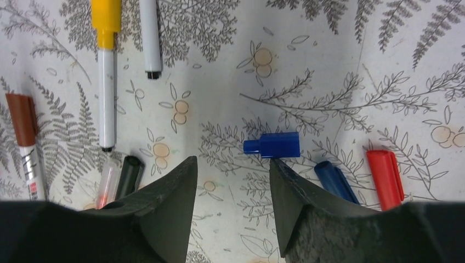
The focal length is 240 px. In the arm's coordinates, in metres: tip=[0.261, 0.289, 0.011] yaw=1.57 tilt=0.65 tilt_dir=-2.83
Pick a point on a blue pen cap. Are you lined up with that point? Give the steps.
Blue pen cap: pixel (276, 145)
Where the gripper would land, going straight down: (236, 157)
Offset right in the image: about 0.026 m
Offset up in the image: about 0.013 m
Image right, in the arm's axes = (cos(yaw), sin(yaw)) = (cos(1.57), sin(1.57)) = (0.001, 1.000)
Image up, in the arm's axes = (-sin(yaw), cos(yaw)) = (-1.000, 0.001)
Move = offset right * image right + offset up * image up = 0.026 * (0.001, 1.000) + 0.013 * (-1.000, 0.001) = (-0.013, 0.026) m
New position = tip + move = (0.261, 0.289) + (-0.013, 0.026) = (0.248, 0.315) m
Distance to move = sqrt((-0.013)^2 + 0.026^2) = 0.029 m
Lined up (within 0.02 m)? 0.029 >= 0.02, so no
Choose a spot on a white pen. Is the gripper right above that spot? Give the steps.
White pen: pixel (147, 16)
Where the gripper would land, going straight down: (236, 157)
Offset right in the image: about -0.052 m
Offset up in the image: about 0.086 m
Image right, in the arm's axes = (cos(yaw), sin(yaw)) = (cos(1.57), sin(1.57)) = (0.001, 1.000)
Image up, in the arm's axes = (-sin(yaw), cos(yaw)) = (-1.000, 0.001)
Move = offset right * image right + offset up * image up = -0.052 * (0.001, 1.000) + 0.086 * (-1.000, 0.001) = (-0.086, -0.052) m
New position = tip + move = (0.261, 0.289) + (-0.086, -0.052) = (0.175, 0.237) m
Distance to move = sqrt((-0.086)^2 + (-0.052)^2) = 0.100 m
Lined up (within 0.02 m)? 0.100 >= 0.02, so no
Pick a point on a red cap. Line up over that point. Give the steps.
Red cap: pixel (381, 158)
Where the gripper would land, going straight down: (236, 157)
Offset right in the image: about 0.083 m
Offset up in the image: about 0.010 m
Image right, in the arm's axes = (cos(yaw), sin(yaw)) = (cos(1.57), sin(1.57)) = (0.001, 1.000)
Image up, in the arm's axes = (-sin(yaw), cos(yaw)) = (-1.000, 0.001)
Move = offset right * image right + offset up * image up = 0.083 * (0.001, 1.000) + 0.010 * (-1.000, 0.001) = (-0.010, 0.083) m
New position = tip + move = (0.261, 0.289) + (-0.010, 0.083) = (0.251, 0.372) m
Distance to move = sqrt((-0.010)^2 + 0.083^2) = 0.084 m
Lined up before the move (within 0.02 m)? 0.084 >= 0.02, so no
